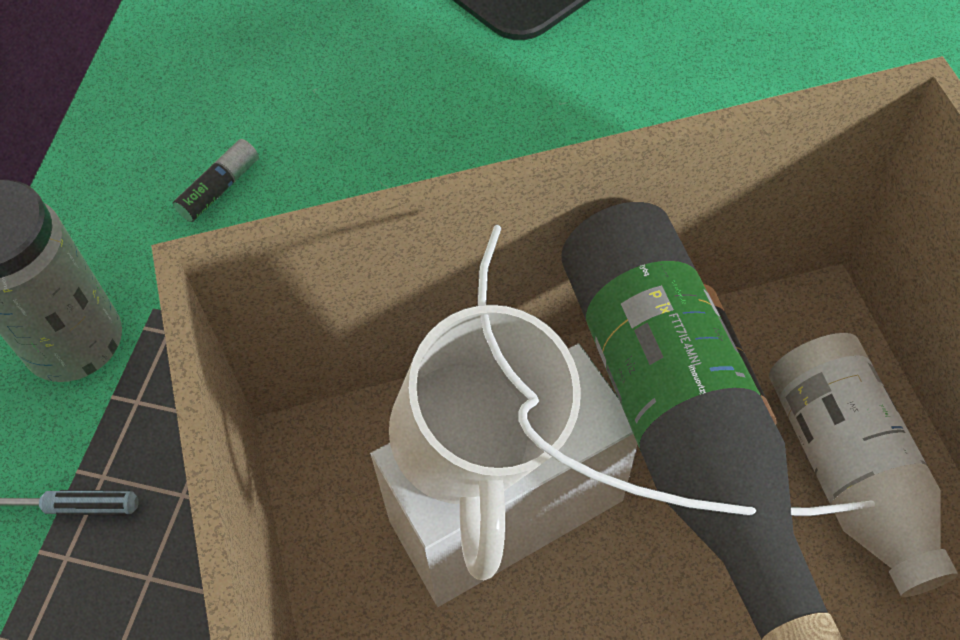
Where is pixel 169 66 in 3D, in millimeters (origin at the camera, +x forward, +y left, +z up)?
(775, 229, 187)

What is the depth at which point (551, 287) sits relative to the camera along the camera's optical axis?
0.593m

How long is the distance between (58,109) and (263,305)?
0.808 metres

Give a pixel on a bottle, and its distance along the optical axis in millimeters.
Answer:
(694,409), 455 millimeters

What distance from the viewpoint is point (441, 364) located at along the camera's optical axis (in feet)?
1.618

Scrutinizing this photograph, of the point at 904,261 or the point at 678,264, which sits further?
the point at 904,261

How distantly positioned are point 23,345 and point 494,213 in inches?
11.26

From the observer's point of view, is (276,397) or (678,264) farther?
(276,397)

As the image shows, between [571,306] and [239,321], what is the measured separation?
194mm

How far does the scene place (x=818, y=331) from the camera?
0.643 m

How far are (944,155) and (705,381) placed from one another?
189mm

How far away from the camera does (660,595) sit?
1.846 ft

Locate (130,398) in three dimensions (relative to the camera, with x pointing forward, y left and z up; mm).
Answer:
(634, 211, -47)

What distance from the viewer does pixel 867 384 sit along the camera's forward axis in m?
0.566

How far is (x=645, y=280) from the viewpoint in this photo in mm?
496

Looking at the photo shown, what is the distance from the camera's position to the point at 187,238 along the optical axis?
1.590 feet

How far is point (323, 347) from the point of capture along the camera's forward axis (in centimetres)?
57.9

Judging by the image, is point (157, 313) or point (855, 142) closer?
point (855, 142)
